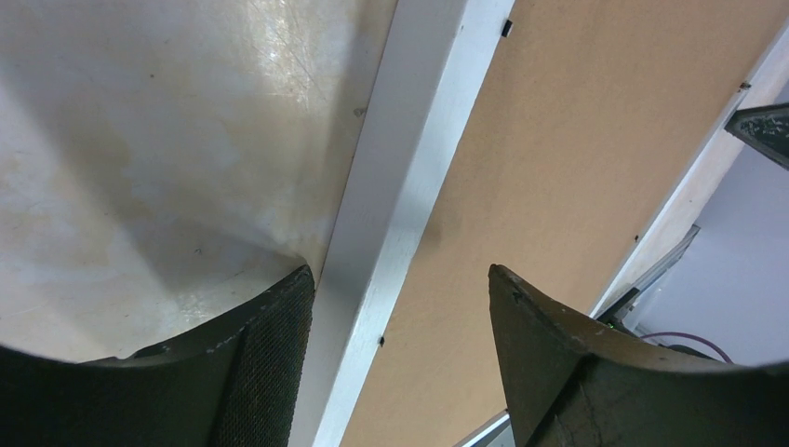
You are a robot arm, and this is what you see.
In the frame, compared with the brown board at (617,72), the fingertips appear lower.
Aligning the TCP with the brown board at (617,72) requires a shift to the right.
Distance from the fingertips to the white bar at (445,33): 83 millimeters.
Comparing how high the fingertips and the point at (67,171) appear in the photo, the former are lower.
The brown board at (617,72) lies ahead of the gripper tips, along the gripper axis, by 105 millimeters.
